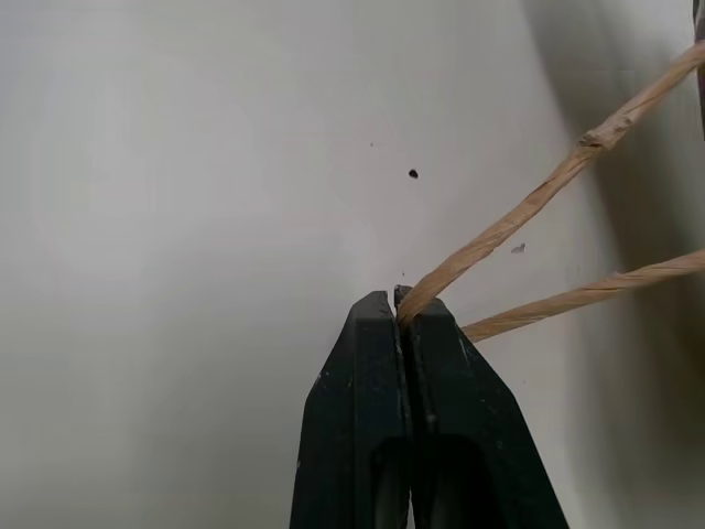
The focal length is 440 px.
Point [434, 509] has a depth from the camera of 6.4 centimeters.
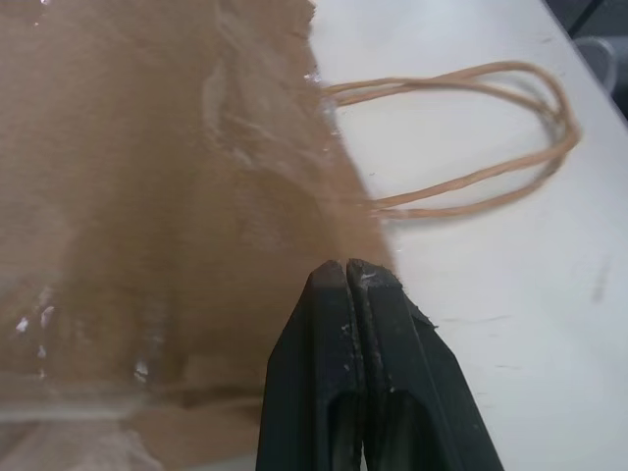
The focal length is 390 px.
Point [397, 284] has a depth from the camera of 7.7 centimeters.
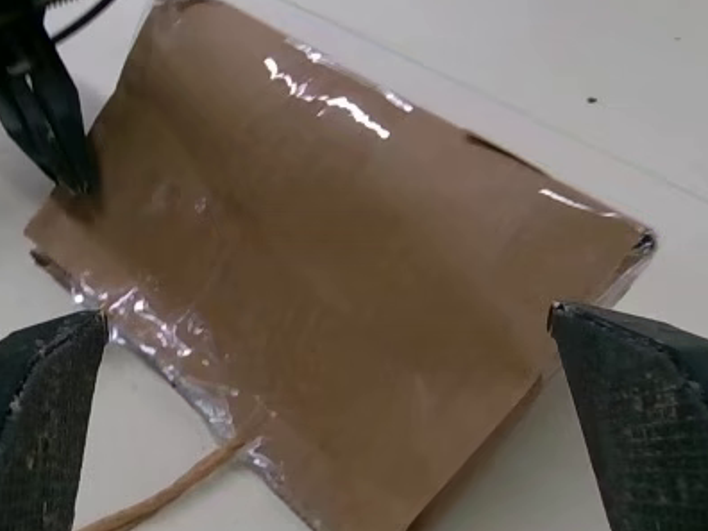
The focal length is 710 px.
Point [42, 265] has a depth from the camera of 30.4 centimeters.
